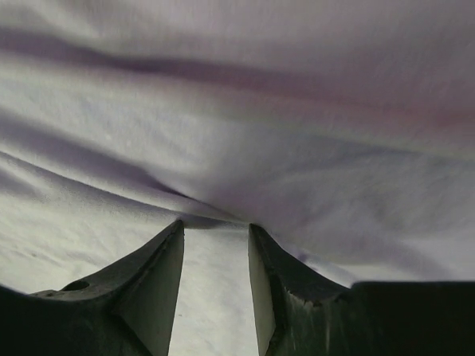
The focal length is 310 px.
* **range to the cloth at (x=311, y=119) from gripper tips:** 7 cm
